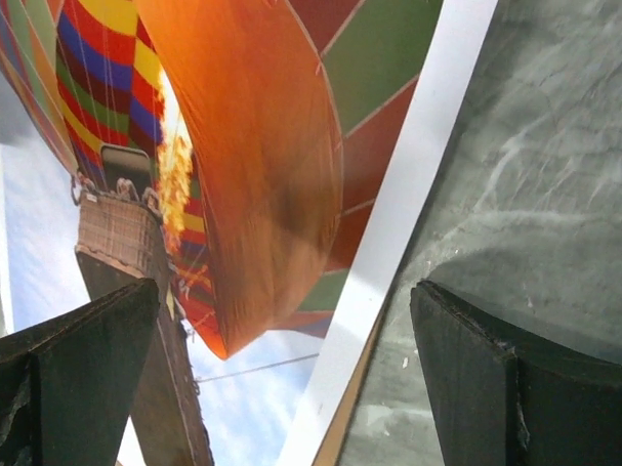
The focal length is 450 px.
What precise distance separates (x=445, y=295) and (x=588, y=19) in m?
0.08

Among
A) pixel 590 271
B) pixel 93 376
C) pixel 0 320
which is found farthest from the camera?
pixel 0 320

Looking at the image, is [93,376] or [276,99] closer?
[93,376]

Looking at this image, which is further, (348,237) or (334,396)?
(334,396)

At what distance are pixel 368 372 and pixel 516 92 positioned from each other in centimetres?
11.3

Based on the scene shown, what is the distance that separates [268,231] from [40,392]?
112 millimetres

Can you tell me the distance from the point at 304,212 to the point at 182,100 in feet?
0.25

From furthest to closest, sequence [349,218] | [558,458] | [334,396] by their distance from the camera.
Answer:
[334,396] > [349,218] > [558,458]

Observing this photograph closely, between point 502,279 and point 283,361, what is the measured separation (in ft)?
0.34

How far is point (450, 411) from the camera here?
0.11m

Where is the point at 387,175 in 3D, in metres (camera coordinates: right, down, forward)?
(0.025, -0.019, 0.148)

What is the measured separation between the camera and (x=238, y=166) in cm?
18.4

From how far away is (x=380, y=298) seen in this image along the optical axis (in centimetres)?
16.3

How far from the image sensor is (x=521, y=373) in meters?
0.08

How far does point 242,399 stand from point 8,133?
240 millimetres

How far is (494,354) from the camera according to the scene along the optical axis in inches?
3.40

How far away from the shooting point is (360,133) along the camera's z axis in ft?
0.49

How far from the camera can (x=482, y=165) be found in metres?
0.13

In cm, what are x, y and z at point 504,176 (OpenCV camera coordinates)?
(5.6, -1.6, 12.9)

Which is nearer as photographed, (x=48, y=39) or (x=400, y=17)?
(x=400, y=17)

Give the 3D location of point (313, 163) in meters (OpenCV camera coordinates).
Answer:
(0.001, -0.025, 0.162)

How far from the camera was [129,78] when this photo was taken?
21.0cm

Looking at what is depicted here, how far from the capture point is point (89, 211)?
0.857 ft
